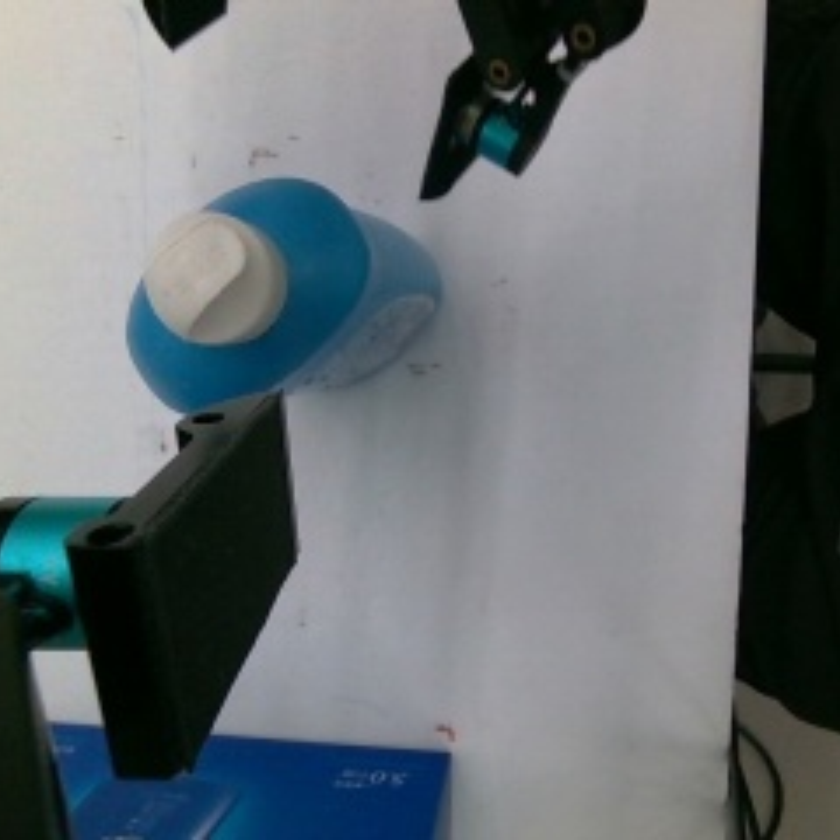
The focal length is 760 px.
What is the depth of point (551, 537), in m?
0.384
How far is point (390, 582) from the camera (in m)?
0.390
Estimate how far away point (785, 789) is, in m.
1.076
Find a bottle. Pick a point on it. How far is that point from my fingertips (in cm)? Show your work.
Where the fingertips would meet: pixel (569, 470), depth ≈ 11.4 cm
Bottle: pixel (288, 288), depth ≈ 20.1 cm
Ahead = object depth − fingertip depth = 20.1 − 11.4 = 8.7 cm
Right of the fingertips ≈ -6.7 cm
Down from the fingertips ≈ -4.2 cm
Distance = √(ahead² + right² + down²) = √(8.7² + (-6.7)² + (-4.2)²) = 11.8 cm
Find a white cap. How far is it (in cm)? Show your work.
Location: (218, 271)
Edge pixels: (154, 250), (279, 312)
Span in pixels = √((279 − 154)² + (312 − 250)²) = 140 px
Actual span ≈ 3.3 cm
Depth = focal length × actual span ÷ span in pixels = 760 × 3.3 ÷ 140 = 17.9 cm
